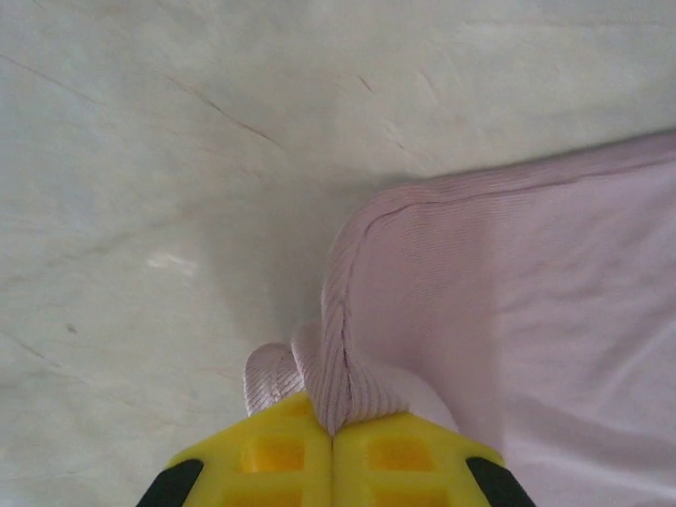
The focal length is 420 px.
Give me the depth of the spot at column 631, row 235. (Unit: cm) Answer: Approximately 20 cm.
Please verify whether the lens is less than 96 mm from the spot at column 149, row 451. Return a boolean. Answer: False
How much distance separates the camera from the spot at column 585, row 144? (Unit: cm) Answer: Approximately 18 cm.
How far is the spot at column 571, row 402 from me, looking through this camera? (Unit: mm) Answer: Approximately 242 mm.
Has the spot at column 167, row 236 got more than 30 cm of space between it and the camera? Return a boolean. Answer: False
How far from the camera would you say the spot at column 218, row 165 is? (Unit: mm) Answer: Approximately 158 mm.
